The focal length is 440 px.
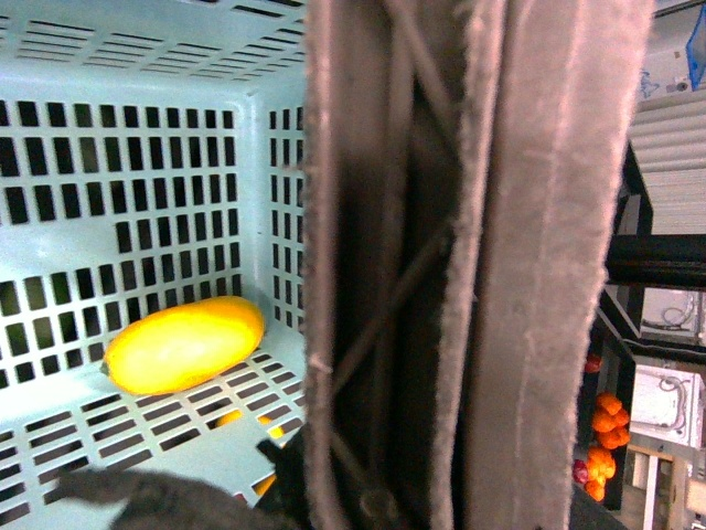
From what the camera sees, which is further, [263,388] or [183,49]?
[263,388]

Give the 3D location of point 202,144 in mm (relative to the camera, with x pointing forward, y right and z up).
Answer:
(305, -105, 89)

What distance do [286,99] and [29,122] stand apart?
14.7 centimetres

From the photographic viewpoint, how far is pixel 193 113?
298mm

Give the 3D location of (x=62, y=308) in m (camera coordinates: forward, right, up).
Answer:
(0.277, -0.184, -0.024)

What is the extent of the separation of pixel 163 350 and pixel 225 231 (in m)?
0.10

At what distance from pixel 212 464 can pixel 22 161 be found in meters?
0.20

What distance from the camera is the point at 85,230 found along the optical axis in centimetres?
27.2

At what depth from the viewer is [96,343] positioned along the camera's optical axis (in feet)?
0.97

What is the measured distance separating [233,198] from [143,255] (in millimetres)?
77

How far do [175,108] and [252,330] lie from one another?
0.525ft

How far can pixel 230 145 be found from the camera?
1.047 ft

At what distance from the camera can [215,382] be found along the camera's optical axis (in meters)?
0.31

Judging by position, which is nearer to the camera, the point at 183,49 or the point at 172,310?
the point at 183,49

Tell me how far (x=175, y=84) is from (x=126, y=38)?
9.1 centimetres

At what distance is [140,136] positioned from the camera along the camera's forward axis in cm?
27.8

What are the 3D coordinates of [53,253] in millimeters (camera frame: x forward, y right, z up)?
(265, -181, 11)

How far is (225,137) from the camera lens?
0.32 meters

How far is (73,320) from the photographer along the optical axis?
28.3cm

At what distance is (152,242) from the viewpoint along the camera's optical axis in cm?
30.1
